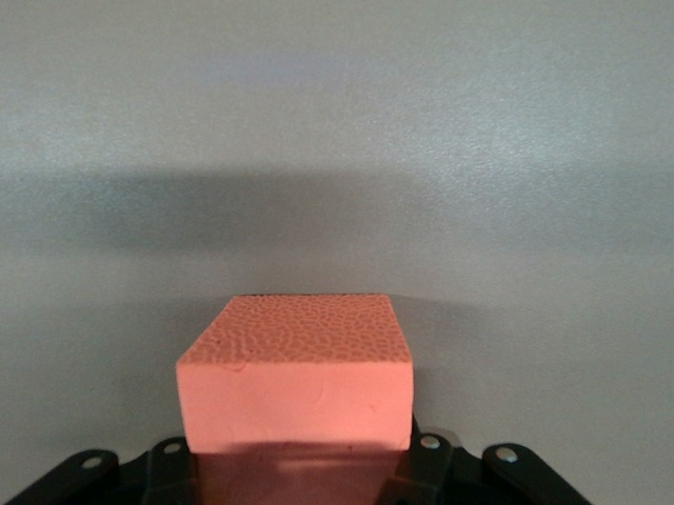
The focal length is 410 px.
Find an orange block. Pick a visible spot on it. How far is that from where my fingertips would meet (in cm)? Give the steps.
Where the fingertips would meet: at (312, 402), depth ≈ 16.4 cm
Orange block: at (294, 375), depth ≈ 10.1 cm
Forward = object depth − fingertip depth = 10.1 − 16.4 = -6.3 cm
Right of the fingertips ≈ 0.0 cm
Down from the fingertips ≈ -3.0 cm
Straight-line distance = √(forward² + right² + down²) = √((-6.3)² + 0.0² + (-3.0)²) = 7.0 cm
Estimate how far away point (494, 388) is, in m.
0.163
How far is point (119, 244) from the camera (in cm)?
15.5
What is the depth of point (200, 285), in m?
0.157
